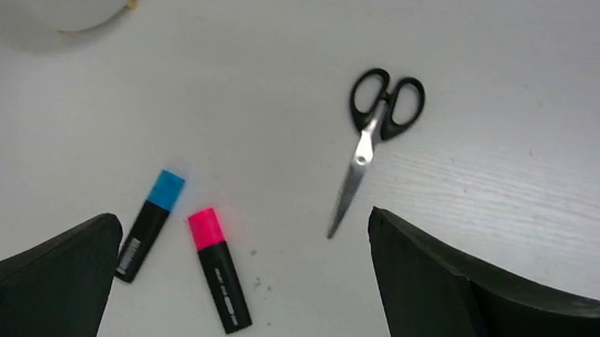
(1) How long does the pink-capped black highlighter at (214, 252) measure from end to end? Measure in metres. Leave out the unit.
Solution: 0.103
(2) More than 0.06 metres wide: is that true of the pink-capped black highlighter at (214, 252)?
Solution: no
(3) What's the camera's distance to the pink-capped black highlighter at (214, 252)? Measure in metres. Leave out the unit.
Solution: 0.366
